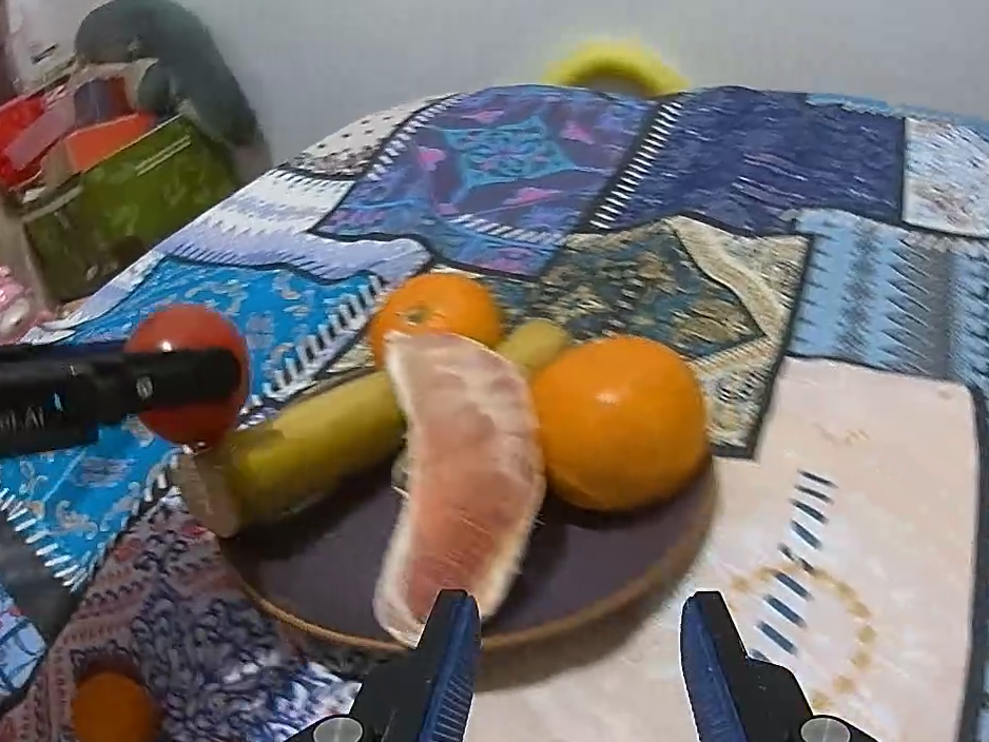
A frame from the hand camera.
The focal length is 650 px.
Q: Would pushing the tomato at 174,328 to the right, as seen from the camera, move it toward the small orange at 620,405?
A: yes
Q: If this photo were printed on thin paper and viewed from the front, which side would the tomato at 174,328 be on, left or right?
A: left
